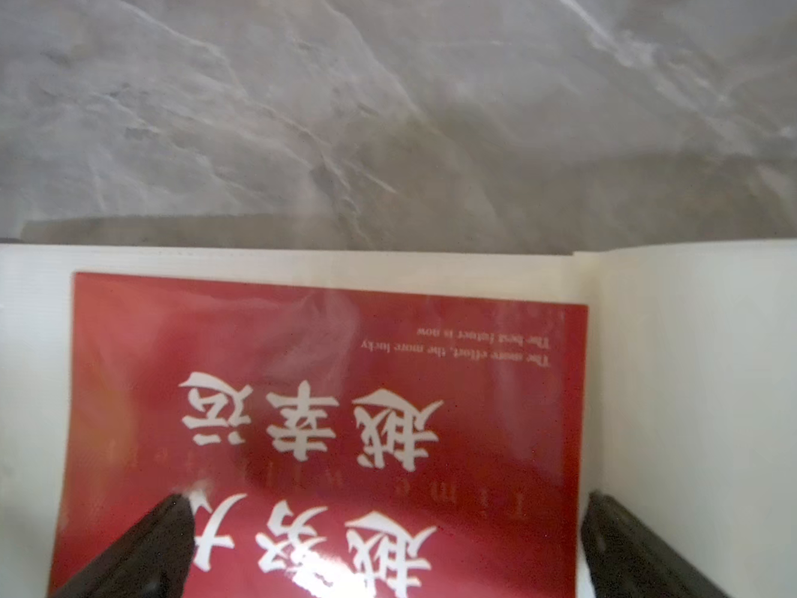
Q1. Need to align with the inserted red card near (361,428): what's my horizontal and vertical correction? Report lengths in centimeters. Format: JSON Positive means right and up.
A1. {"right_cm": -0.7, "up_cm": 0.9}

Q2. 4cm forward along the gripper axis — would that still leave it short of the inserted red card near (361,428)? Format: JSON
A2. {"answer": false}

